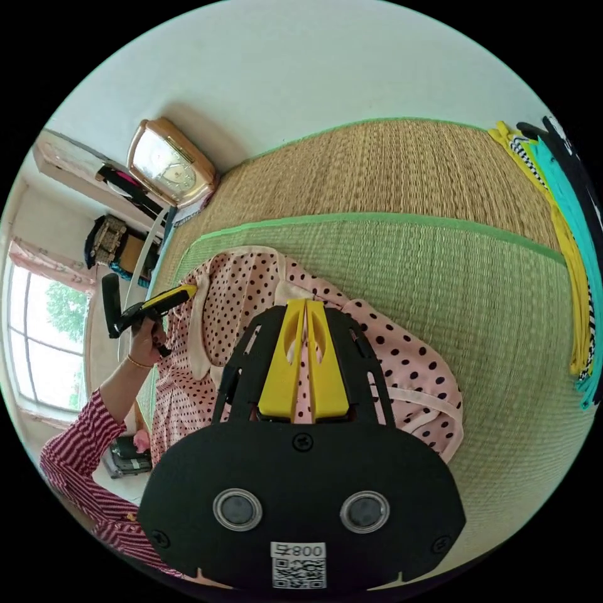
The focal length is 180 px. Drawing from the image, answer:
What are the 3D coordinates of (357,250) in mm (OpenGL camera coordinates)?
(65, 67, -194)

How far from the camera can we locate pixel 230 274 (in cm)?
29.0

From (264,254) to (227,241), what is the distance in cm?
14.6

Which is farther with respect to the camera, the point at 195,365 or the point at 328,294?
the point at 195,365

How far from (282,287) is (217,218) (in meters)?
0.356

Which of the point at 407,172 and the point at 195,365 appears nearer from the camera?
the point at 407,172

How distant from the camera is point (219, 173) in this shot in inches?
20.75

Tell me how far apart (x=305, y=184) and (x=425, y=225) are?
214 mm

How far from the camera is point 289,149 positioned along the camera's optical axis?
13.45 inches

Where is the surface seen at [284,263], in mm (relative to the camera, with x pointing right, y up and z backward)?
(-23, 57, -223)

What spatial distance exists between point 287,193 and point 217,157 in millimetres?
480

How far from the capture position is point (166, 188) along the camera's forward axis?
0.562 metres

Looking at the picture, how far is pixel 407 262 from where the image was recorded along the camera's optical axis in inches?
6.47

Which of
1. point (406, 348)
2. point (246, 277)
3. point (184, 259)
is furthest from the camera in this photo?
point (184, 259)

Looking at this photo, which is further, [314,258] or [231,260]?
[231,260]

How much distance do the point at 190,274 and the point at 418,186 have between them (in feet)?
1.530

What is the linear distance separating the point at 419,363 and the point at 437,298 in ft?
0.225

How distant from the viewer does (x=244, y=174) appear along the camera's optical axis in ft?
1.385

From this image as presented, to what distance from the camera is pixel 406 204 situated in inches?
6.94

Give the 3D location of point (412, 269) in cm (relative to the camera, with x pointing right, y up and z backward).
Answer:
(11.5, 4.0, -16.0)

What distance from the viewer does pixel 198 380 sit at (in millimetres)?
282

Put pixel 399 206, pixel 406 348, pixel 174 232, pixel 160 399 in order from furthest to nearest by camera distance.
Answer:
pixel 174 232, pixel 160 399, pixel 399 206, pixel 406 348

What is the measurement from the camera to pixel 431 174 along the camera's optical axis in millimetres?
161
